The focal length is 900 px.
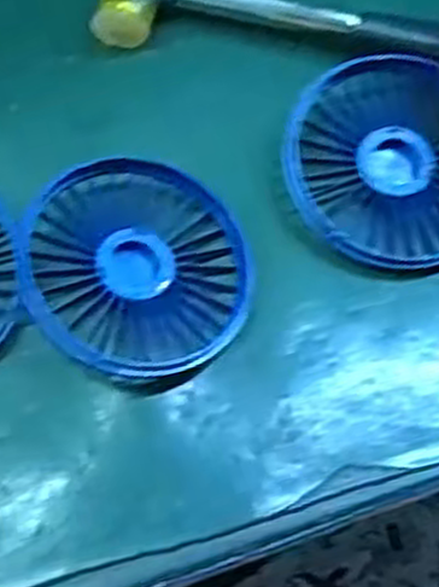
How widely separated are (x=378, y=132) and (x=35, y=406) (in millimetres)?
174

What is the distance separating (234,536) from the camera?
0.319m

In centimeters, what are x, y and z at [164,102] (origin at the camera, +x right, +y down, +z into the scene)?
(-2.4, -8.3, 38.5)

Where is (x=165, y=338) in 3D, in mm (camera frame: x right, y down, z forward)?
(-20, 17, 331)

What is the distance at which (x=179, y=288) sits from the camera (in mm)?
341

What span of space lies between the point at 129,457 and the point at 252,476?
0.044 m

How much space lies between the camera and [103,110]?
0.379 m

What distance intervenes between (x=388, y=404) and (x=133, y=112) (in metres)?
0.159

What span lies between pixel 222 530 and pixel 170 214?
0.122 m

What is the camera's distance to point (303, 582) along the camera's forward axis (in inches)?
21.44

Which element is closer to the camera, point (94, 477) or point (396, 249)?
point (94, 477)

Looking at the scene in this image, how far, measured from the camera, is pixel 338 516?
12.82 inches

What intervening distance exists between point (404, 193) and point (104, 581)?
0.188 meters

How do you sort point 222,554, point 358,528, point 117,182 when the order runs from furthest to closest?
point 358,528 > point 117,182 > point 222,554

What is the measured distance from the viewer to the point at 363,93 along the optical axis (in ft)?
1.223

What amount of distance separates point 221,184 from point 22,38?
0.367 feet

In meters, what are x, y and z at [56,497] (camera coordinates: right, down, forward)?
(-0.058, 0.072, 0.316)

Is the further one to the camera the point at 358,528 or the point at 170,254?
the point at 358,528

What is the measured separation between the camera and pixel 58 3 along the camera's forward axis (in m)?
0.394

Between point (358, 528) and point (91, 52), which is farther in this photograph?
point (358, 528)

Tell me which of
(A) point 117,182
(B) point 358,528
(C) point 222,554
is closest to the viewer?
(C) point 222,554

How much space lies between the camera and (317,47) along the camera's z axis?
0.391m

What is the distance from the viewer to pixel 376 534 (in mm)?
569
